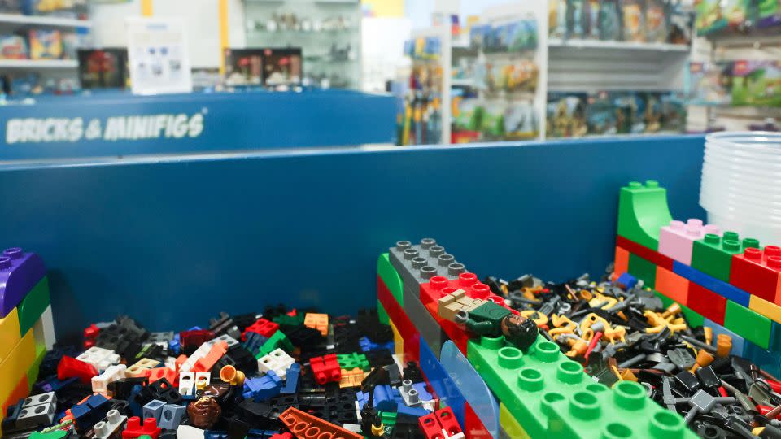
<question>I'm about to grab the pink duplo brick located at (683, 238). How wide is it? (in cm) Answer in a sentence.</question>
<answer>The width across the pink duplo brick located at (683, 238) works out to 2.9cm.</answer>
<question>I'd like to know which is nearer the camera: the pink duplo brick located at (683, 238) or the blue lego piece located at (442, 383). Answer in a sentence.</question>
<answer>For the pink duplo brick located at (683, 238) versus the blue lego piece located at (442, 383), closer to the camera is the blue lego piece.</answer>
<question>Please give distance of the pink duplo brick located at (683, 238) from the green lego piece located at (643, 213). (in cm) Answer in a sentence.</question>
<answer>The estimated distance from the green lego piece located at (643, 213) to the pink duplo brick located at (683, 238) is 6.2cm.</answer>
<question>Would you mind estimating how wide the green lego piece located at (643, 213) is? (in cm) Answer in a sentence.</question>
<answer>The physical width of the green lego piece located at (643, 213) comes out to 3.6cm.</answer>
<question>Say which is nearer to the lens: the green lego piece located at (643, 213) or the red lego brick located at (399, 321). Answer in a sentence.</question>
<answer>The nearer to the camera, of the green lego piece located at (643, 213) and the red lego brick located at (399, 321), is the red lego brick.</answer>
